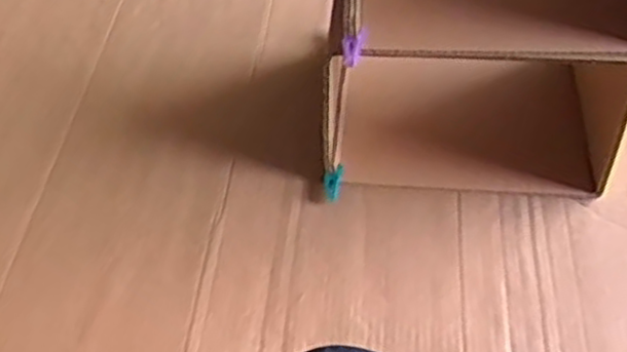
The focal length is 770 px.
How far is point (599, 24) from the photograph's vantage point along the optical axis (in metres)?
0.986

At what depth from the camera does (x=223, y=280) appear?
0.797 metres

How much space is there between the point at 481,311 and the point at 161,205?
359 millimetres

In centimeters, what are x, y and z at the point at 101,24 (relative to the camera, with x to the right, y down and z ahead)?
(-30.3, -21.8, 107.3)

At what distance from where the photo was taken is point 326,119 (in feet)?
2.753

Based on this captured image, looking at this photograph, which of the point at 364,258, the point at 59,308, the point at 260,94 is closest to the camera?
the point at 59,308

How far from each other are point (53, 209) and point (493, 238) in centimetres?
48.1

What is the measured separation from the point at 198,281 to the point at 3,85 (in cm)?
42.9

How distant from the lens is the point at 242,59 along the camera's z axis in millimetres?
1062

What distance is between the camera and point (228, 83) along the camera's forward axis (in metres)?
1.037

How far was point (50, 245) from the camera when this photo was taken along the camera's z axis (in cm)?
80.4

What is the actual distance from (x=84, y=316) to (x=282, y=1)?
56.2cm

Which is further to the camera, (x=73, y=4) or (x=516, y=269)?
(x=73, y=4)

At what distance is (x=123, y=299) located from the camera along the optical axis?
2.519 feet

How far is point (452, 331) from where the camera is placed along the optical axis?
2.515 ft

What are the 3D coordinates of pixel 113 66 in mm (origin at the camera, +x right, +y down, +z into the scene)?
(-273, -150, 1027)

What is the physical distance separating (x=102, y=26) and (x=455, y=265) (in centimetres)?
59.6

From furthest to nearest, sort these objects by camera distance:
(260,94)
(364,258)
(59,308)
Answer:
(260,94)
(364,258)
(59,308)

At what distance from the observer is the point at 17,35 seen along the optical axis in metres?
1.065

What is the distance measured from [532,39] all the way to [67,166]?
52.3cm

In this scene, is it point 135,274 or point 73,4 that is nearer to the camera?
point 135,274

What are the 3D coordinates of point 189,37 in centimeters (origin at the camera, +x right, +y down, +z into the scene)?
(-17.8, -19.8, 108.8)
